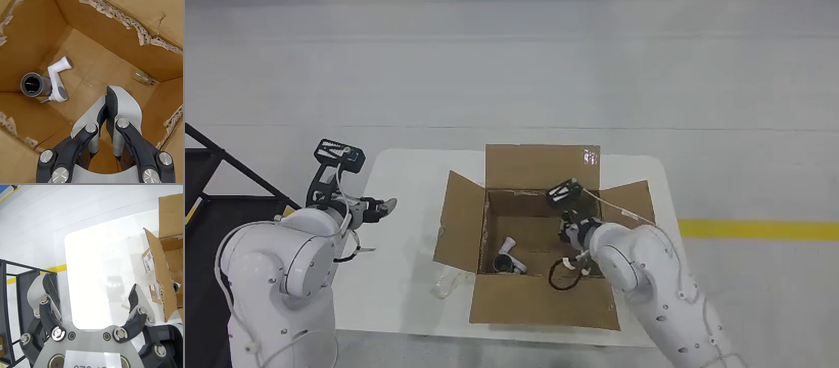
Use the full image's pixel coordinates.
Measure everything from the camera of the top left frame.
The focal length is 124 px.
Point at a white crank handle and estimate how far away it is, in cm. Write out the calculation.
Position in the image: (56, 80)
Opposite edges: (54, 100), (61, 58)
Size in the image = √((61 − 54)² + (100 − 58)²) = 43 px
Real size ≈ 10.6 cm
Distance = focal length × real size ÷ size in the image = 124 × 10.6 ÷ 43 = 30.6 cm
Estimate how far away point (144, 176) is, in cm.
5.6
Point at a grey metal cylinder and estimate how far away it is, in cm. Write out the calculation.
Position in the image: (33, 87)
Opposite edges: (36, 73), (36, 96)
Size in the image = 96 − 73 = 23 px
Real size ≈ 5.0 cm
Distance = focal length × real size ÷ size in the image = 124 × 5.0 ÷ 23 = 27.0 cm
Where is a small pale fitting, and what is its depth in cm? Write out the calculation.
Position in the image: (142, 77)
Opposite edges: (133, 72), (154, 84)
Size in the image = √((154 − 133)² + (84 − 72)²) = 24 px
Real size ≈ 6.3 cm
Distance = focal length × real size ÷ size in the image = 124 × 6.3 ÷ 24 = 32.5 cm
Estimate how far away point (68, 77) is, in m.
0.327
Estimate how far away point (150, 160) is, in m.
0.065
